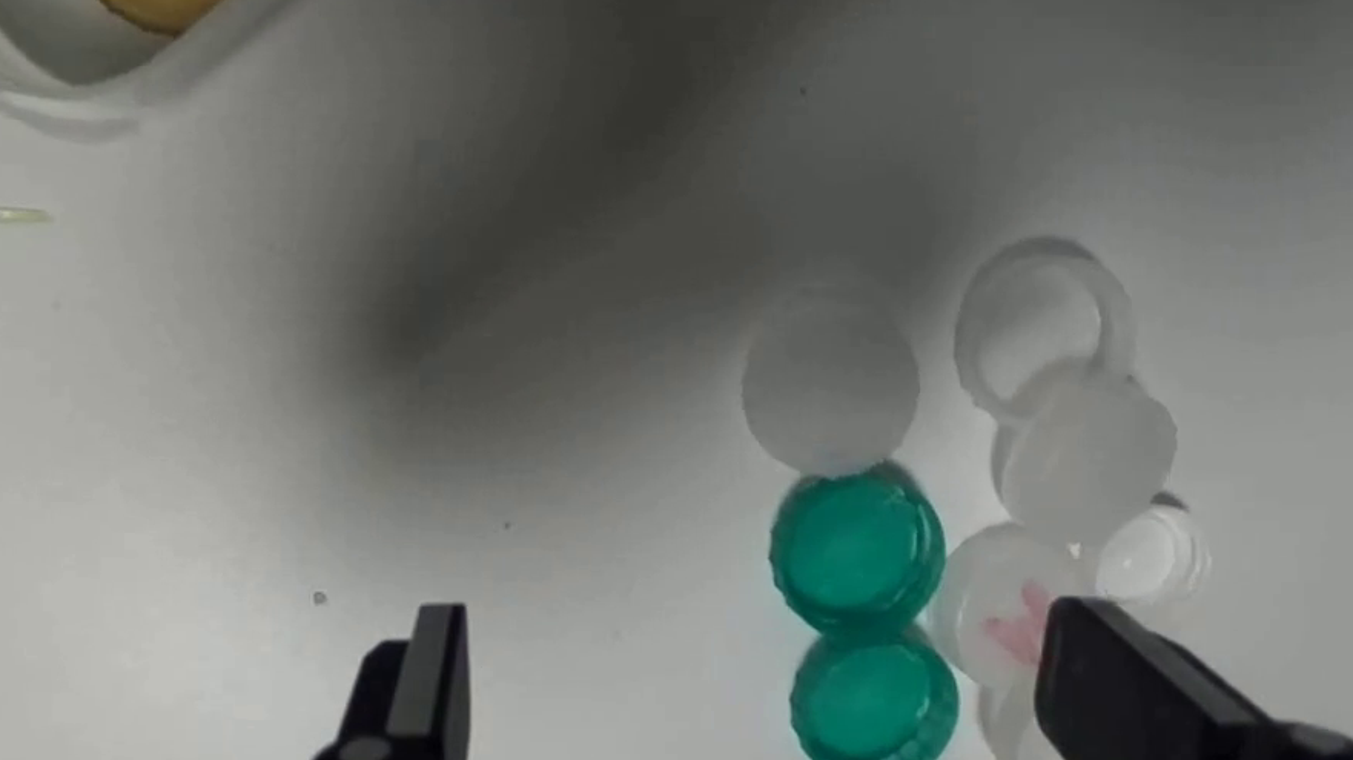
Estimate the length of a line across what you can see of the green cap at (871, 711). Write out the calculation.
Physical span ≈ 4.1 cm
Opposite edges: (791, 717), (956, 705)
Span in pixels = √((956 − 791)² + (717 − 705)²) = 165 px
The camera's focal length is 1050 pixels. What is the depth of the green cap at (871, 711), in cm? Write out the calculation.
Depth = focal length × physical span ÷ span in pixels = 1050 × 4.1 ÷ 165 = 26.1 cm
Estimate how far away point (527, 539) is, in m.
0.242
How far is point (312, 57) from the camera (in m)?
0.210
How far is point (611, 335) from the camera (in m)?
0.234
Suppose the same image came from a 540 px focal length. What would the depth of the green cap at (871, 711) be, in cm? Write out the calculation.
Depth = focal length × physical span ÷ span in pixels = 540 × 4.1 ÷ 165 = 13.4 cm
